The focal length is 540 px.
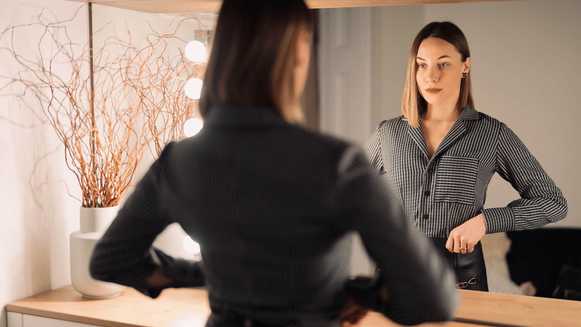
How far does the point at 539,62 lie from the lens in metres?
1.18

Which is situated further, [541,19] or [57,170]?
[57,170]

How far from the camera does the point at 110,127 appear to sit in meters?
1.56

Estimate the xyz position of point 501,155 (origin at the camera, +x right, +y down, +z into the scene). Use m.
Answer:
(0.48, -0.02, 1.22)

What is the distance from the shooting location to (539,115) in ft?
3.89

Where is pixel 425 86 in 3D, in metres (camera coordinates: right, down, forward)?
(0.31, -0.18, 1.25)

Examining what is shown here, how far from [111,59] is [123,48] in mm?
53

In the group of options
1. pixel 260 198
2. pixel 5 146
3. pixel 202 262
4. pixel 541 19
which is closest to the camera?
pixel 260 198

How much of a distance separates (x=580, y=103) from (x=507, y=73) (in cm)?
16

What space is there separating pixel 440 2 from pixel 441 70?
163 mm

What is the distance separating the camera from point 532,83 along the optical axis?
3.89 feet

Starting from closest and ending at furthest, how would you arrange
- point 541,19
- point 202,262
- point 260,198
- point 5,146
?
1. point 260,198
2. point 202,262
3. point 541,19
4. point 5,146

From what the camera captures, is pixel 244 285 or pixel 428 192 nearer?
pixel 244 285

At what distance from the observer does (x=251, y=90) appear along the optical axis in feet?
1.90

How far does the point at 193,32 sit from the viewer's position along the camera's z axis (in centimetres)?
156

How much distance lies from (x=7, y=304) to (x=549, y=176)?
1.40 metres

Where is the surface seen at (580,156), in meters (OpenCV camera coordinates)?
(0.63, -0.02, 1.16)

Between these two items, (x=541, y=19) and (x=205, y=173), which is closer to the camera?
(x=205, y=173)

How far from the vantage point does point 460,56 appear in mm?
1222

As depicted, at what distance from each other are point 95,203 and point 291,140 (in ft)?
3.69

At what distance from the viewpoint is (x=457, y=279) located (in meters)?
1.27

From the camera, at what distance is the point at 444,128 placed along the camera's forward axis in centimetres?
126

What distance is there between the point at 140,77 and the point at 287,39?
112 centimetres
